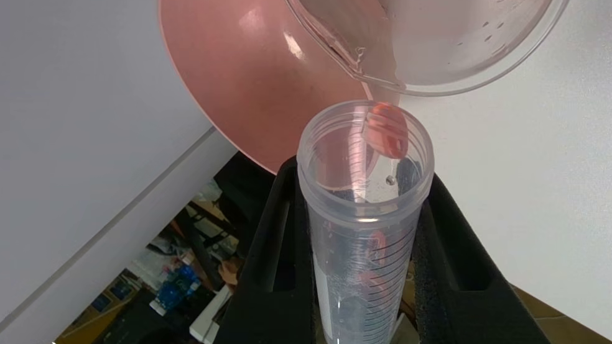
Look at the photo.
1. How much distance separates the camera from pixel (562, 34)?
0.184 metres.
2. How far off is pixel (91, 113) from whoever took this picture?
0.308 metres.
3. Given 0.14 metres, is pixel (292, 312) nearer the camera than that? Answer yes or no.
Yes.
